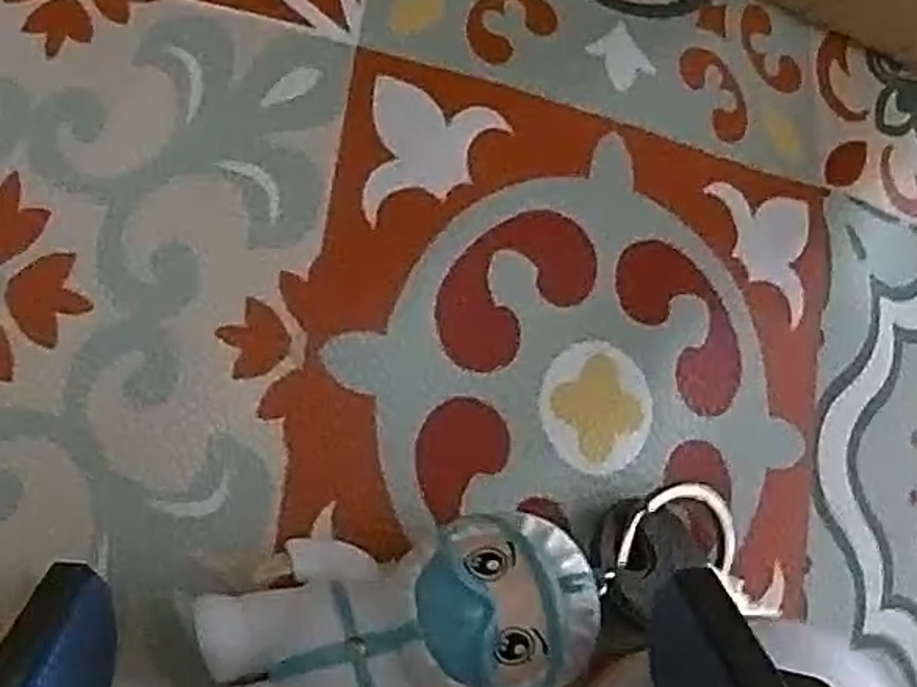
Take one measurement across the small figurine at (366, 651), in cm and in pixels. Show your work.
Actual size ~ 4.8 cm
Opposite edges: (211, 674), (600, 619)
Size in pixels = sqrt((600 - 211)**2 + (674 - 619)**2) = 393 px
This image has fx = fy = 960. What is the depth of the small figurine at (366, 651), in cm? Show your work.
Distance from the camera = focal length * actual size / size in pixels = 960 * 4.8 / 393 = 11.7 cm
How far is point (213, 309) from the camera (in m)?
0.134
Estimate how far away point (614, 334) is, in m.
0.152
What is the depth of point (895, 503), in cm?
16.3
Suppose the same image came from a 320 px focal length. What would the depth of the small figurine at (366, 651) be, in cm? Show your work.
Distance from the camera = focal length * actual size / size in pixels = 320 * 4.8 / 393 = 3.9 cm
